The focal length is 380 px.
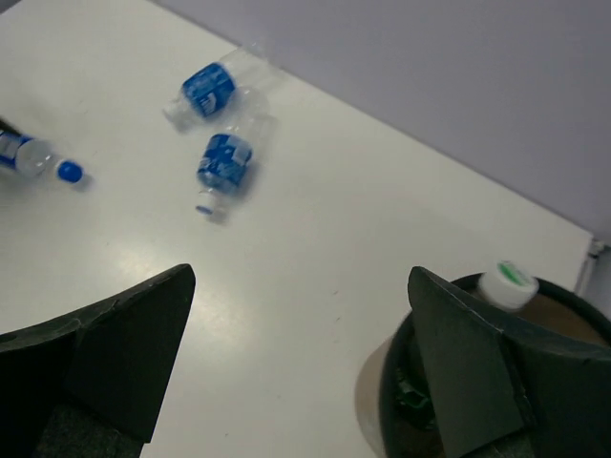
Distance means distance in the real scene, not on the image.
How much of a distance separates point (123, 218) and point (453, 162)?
1.717ft

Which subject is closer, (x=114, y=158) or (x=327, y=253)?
(x=327, y=253)

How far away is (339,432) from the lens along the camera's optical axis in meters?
0.452

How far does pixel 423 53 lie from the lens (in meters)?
0.496

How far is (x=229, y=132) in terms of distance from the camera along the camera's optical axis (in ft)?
1.994

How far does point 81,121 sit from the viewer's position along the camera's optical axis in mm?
614

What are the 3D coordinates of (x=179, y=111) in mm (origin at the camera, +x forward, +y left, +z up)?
(585, 212, 181)

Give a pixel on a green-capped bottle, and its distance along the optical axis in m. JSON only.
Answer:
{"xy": [507, 283], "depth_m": 0.253}

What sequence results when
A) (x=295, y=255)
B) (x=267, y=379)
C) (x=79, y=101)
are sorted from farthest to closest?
(x=79, y=101) → (x=295, y=255) → (x=267, y=379)

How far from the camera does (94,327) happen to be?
8.5 centimetres

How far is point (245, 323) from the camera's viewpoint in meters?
0.498

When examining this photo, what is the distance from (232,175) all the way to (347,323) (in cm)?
26.1

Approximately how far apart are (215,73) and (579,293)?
639 mm

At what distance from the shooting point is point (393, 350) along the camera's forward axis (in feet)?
0.849

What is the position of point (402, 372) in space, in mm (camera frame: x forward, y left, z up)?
(264, -63, -104)

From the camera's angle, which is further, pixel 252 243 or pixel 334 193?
pixel 334 193

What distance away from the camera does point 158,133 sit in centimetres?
61.2

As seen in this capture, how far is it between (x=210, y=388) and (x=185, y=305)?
1.227 ft
